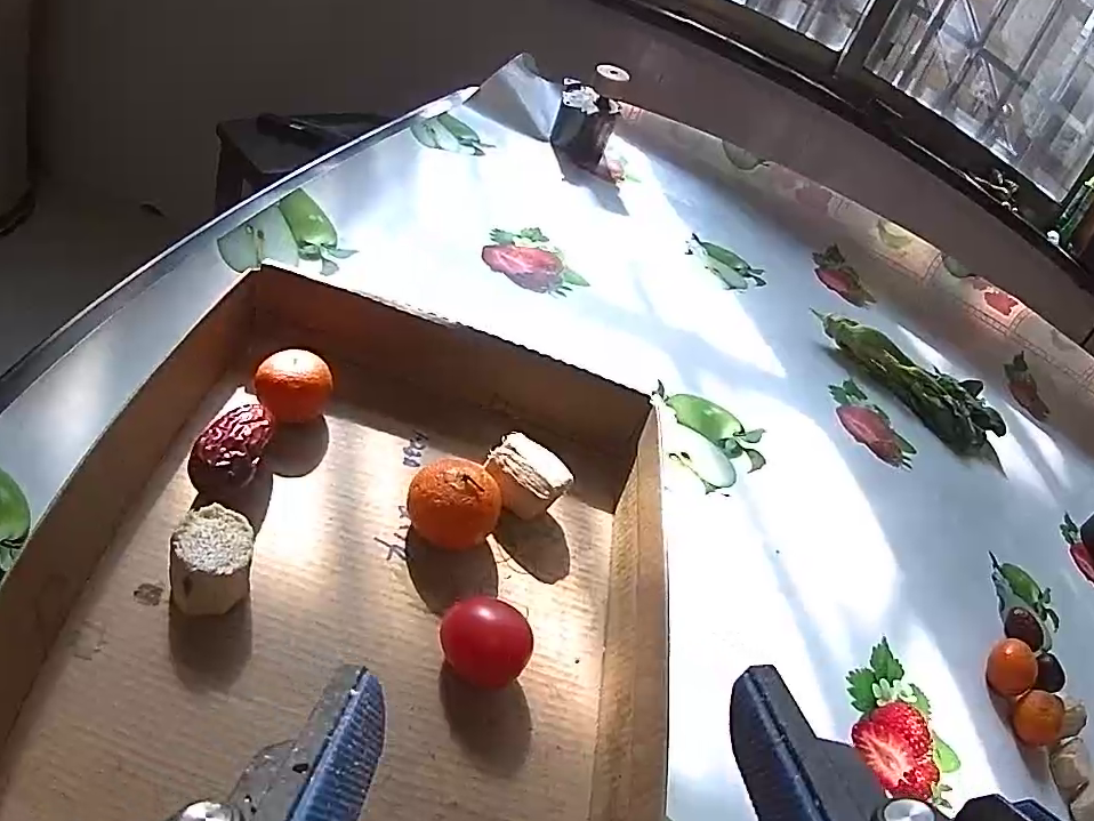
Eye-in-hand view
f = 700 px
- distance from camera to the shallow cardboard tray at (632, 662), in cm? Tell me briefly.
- About 24.6 cm from the camera.
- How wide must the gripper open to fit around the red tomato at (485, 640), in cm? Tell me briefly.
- 3.2 cm, roughly.
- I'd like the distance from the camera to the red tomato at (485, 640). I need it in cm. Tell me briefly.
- 22.4 cm from the camera.
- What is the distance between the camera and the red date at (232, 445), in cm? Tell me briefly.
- Its depth is about 23.6 cm.
